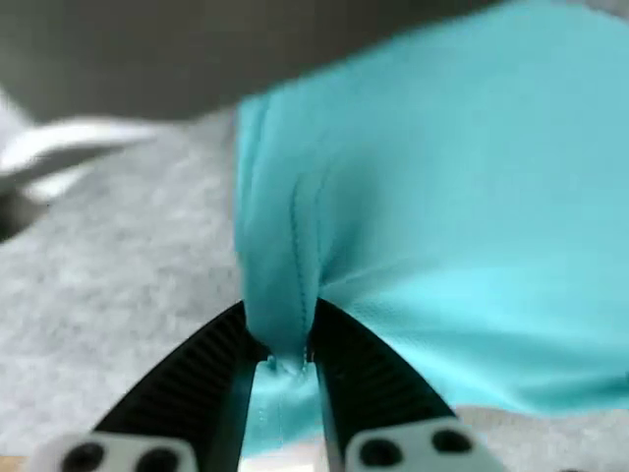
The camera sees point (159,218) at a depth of 111 mm.
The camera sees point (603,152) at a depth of 104 mm.
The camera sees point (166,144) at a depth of 96 mm.
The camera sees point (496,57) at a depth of 86 mm.
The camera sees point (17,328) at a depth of 137 mm.
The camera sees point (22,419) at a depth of 184 mm.
